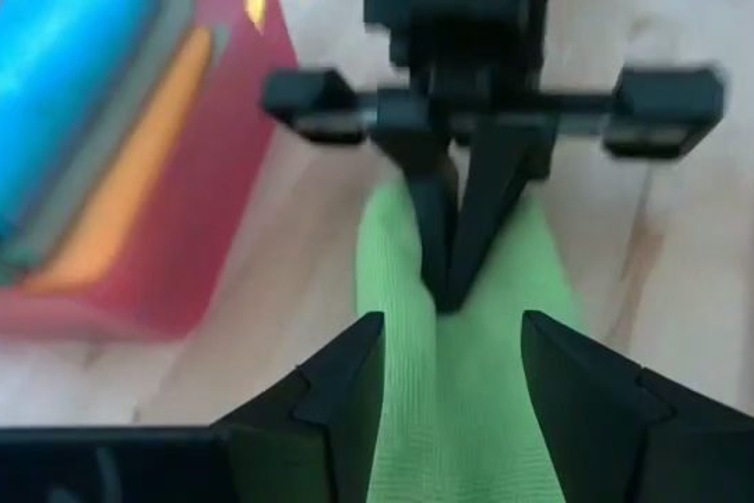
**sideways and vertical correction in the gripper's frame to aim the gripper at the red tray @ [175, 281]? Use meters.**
Left 0.131m / down 0.034m

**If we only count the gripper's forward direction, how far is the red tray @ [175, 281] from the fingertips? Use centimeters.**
About 11.2cm

